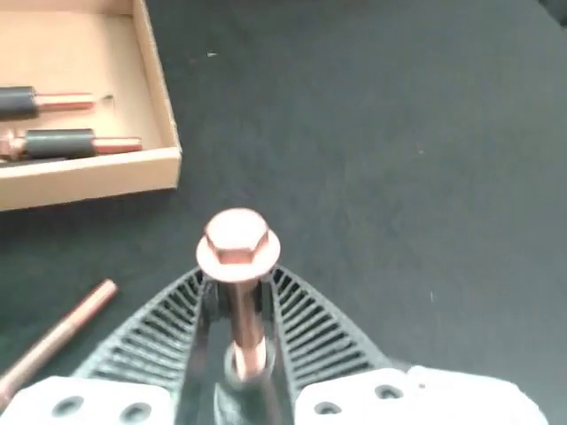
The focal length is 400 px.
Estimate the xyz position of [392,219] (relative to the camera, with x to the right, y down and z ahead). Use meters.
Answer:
(0.076, 0.006, 0.284)

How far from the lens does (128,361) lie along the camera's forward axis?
8.4 cm

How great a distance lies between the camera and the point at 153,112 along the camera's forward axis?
0.904 feet

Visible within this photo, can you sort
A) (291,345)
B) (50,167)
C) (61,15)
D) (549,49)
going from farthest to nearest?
(549,49)
(61,15)
(50,167)
(291,345)

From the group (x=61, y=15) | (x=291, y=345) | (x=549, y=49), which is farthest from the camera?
(x=549, y=49)

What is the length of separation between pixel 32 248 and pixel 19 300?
1.16 inches

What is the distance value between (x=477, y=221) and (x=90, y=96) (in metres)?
0.29

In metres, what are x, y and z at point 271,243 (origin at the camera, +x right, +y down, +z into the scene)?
(-0.004, 0.009, 0.117)

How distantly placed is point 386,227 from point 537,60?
0.31m

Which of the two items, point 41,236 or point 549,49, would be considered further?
point 549,49

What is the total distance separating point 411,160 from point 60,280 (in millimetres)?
254

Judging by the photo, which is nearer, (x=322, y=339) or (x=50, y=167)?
(x=322, y=339)

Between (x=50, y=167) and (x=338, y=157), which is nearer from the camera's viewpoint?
(x=50, y=167)

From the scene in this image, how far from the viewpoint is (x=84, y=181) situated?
229 mm

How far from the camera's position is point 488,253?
0.29m

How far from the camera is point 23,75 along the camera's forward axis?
0.885ft

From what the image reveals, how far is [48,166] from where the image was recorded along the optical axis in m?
0.21

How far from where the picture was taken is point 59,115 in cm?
26.2

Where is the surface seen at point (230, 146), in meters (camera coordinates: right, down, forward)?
(-0.039, -0.046, 0.285)

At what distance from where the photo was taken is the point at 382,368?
3.18 inches

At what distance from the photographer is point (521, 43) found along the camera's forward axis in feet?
1.46

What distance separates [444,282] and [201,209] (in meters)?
0.17

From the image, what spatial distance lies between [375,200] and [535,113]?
0.22m
